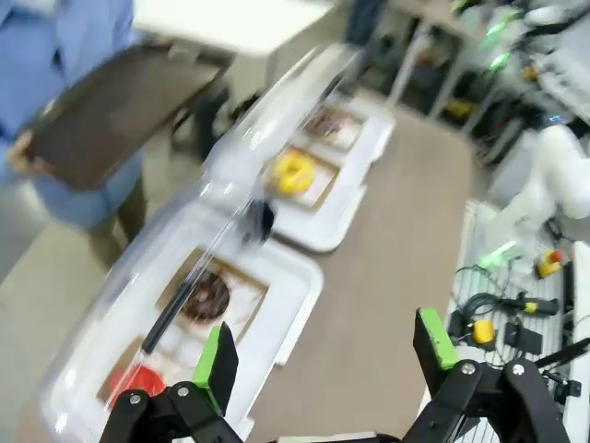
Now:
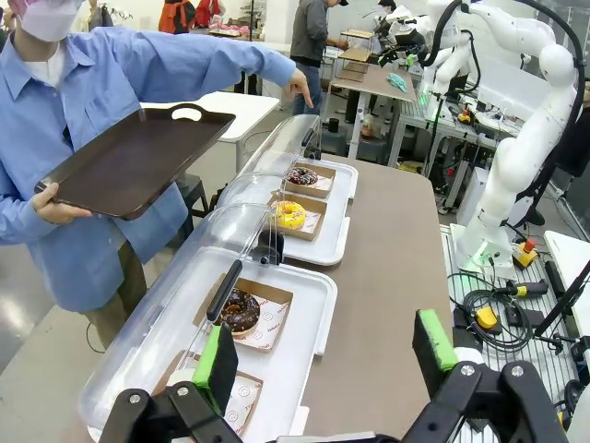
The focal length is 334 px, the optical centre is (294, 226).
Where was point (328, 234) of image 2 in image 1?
[333, 208]
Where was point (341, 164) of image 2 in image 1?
[374, 112]
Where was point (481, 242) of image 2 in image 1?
[506, 241]
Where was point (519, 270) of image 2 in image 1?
[536, 280]
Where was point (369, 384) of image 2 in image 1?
[325, 401]
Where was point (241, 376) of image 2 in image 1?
hidden
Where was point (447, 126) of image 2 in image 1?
[507, 80]
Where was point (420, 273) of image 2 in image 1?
[424, 278]
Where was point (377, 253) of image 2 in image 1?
[383, 241]
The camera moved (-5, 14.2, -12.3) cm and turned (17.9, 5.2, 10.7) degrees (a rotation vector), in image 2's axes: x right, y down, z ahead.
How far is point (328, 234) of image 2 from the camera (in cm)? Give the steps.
In image 1: (333, 208)
Lens distortion: small
Corrected for the turn = (333, 208) rotated by (-17.9, -5.2, -10.7) degrees = (309, 309)
Shift in y = 309 - 234 = 75 px
Pixels from centre = 309 - 226 = 83 px
Depth = (focal length × move down - pixels from centre × move ahead) / shift = (334 × 14.2 - 83 × (-12.3)) / 75 = (4742.8 - (-1020.9)) / 75 = 5763.7 / 75 = 76.8 cm
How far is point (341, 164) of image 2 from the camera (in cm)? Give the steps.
In image 1: (374, 112)
Lens distortion: too large to triangulate
Estimated depth ≈ 103.8 cm
